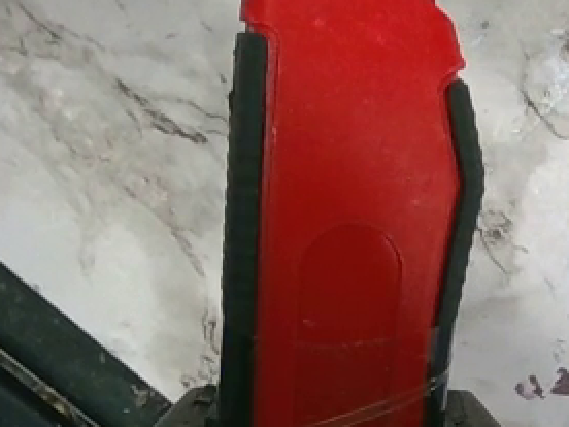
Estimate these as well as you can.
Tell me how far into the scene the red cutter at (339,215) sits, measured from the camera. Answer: I'd estimate 99 mm.
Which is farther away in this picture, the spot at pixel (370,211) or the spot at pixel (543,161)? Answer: I think the spot at pixel (543,161).
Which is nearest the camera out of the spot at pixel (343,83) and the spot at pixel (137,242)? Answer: That would be the spot at pixel (343,83).
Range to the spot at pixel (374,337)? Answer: About 102 mm from the camera.
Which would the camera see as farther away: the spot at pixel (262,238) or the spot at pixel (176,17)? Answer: It would be the spot at pixel (176,17).
